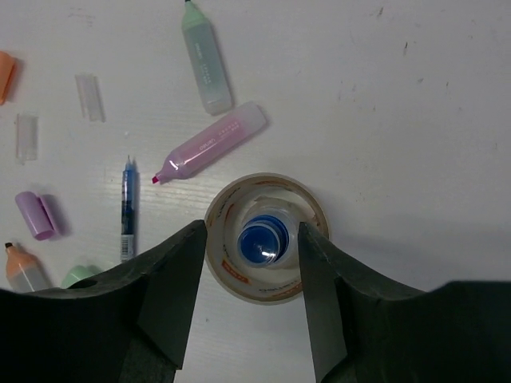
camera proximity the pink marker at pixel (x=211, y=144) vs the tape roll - The tape roll.
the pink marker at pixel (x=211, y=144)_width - 25 mm.
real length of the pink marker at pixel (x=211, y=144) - 106 mm.
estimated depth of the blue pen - 255 mm.
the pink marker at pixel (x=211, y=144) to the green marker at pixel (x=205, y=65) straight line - 68 mm.
